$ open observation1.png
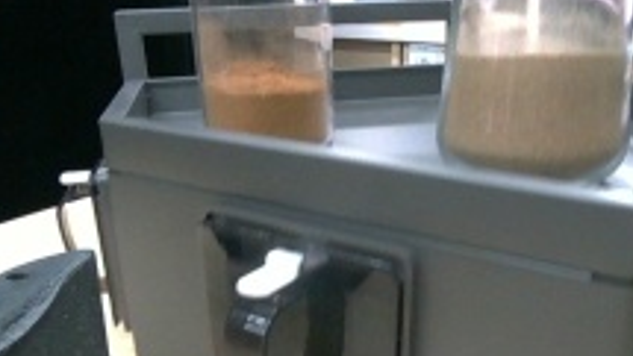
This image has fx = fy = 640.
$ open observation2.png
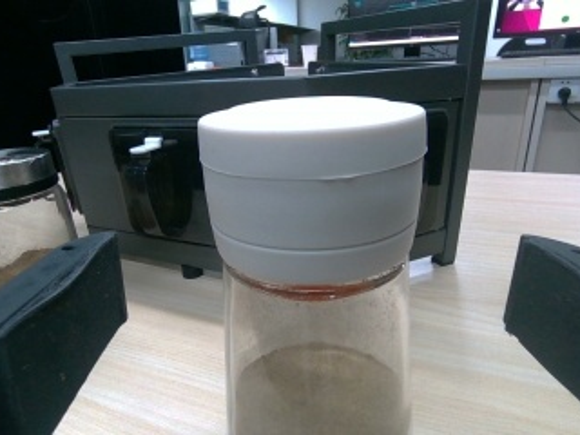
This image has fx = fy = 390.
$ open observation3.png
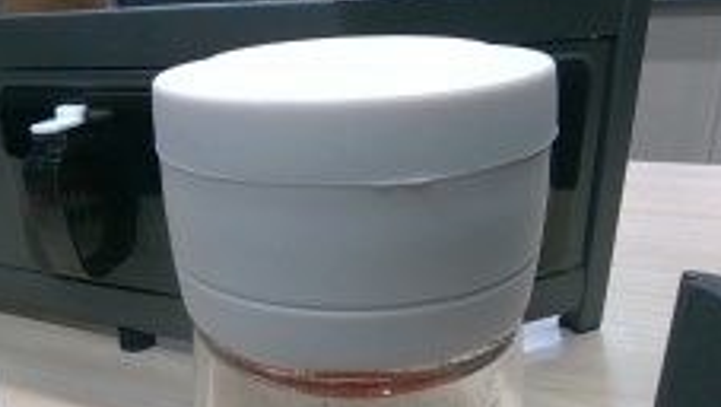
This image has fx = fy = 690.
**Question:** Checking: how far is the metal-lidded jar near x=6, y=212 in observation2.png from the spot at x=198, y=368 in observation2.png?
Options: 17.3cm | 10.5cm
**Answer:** 17.3cm

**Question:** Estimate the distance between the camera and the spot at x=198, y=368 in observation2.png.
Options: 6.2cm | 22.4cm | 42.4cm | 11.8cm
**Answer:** 22.4cm

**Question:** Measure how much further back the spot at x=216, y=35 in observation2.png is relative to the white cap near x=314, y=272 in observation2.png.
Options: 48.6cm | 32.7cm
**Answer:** 32.7cm

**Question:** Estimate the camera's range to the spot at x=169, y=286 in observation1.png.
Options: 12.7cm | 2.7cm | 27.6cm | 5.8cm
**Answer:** 27.6cm

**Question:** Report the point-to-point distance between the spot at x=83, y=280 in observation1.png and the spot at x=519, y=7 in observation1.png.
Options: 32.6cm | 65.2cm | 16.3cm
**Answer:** 16.3cm

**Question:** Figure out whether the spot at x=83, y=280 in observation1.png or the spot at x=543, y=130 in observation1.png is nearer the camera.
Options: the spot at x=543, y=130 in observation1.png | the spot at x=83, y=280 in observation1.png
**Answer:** the spot at x=83, y=280 in observation1.png

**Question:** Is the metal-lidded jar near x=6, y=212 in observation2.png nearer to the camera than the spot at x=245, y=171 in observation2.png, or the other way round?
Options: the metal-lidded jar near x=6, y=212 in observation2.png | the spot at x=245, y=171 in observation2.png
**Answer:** the spot at x=245, y=171 in observation2.png

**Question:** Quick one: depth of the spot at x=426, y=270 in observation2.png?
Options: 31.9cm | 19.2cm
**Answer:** 31.9cm

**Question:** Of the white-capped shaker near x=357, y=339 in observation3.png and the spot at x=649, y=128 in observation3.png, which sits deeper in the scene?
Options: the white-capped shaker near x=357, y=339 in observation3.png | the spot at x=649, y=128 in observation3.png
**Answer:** the spot at x=649, y=128 in observation3.png

